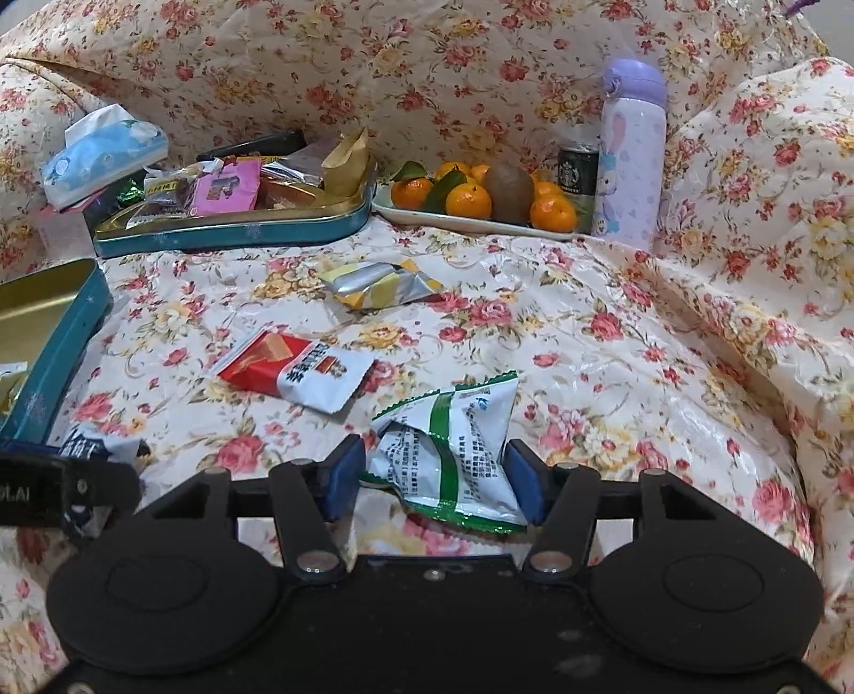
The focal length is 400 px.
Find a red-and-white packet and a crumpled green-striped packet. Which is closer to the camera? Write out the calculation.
Red-and-white packet: pixel (299, 368), depth ~ 18.3 cm
Crumpled green-striped packet: pixel (454, 449), depth ~ 11.9 cm
Depths: 11.9 < 18.3
Closer to the camera: crumpled green-striped packet
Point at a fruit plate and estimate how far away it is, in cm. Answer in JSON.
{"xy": [480, 226], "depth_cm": 32.5}
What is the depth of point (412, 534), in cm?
13.5
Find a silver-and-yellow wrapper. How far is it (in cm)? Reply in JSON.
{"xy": [379, 283], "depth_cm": 23.7}
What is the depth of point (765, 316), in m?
0.173
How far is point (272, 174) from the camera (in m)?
0.324
